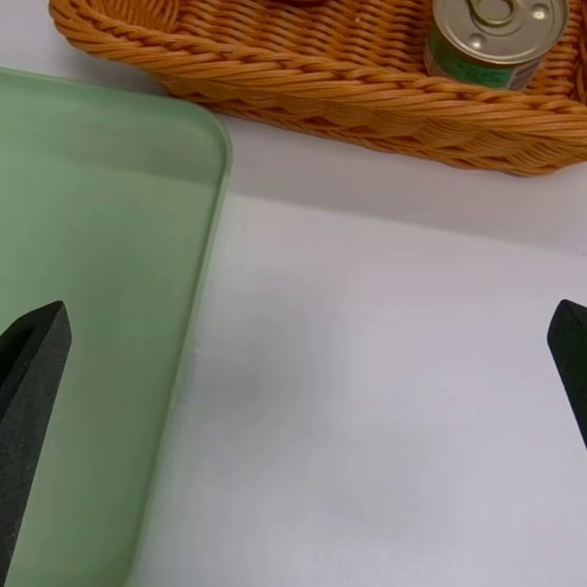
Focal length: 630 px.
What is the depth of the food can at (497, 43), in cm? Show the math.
Actual size ≈ 6.1 cm
Edge pixels: (427, 43), (556, 43)
Size in the image = 556 - 427 = 129 px
Depth = focal length * actual size / size in the image = 630 * 6.1 / 129 = 29.8 cm
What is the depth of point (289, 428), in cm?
30.5
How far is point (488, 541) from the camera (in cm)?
29.3
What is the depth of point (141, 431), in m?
0.303
